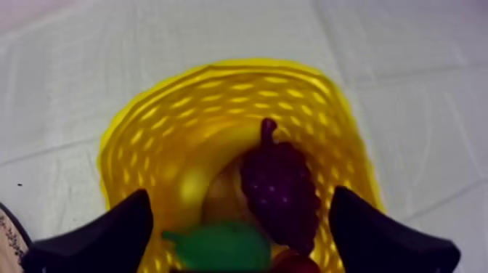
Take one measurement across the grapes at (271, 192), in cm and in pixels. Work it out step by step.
Actual size ≈ 6.1 cm
Edge pixels: (247, 202), (312, 177)
Size in the image = √((312 - 247)² + (202 - 177)²) = 70 px
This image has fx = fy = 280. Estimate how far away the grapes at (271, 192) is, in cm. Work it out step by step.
Distance from the camera = focal length × actual size / size in the image = 280 × 6.1 / 70 = 24.4 cm
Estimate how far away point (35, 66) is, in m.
0.29
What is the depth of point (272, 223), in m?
0.23
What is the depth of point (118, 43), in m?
0.30
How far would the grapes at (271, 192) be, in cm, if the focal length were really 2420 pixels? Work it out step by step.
Distance from the camera = focal length × actual size / size in the image = 2420 × 6.1 / 70 = 210.9 cm
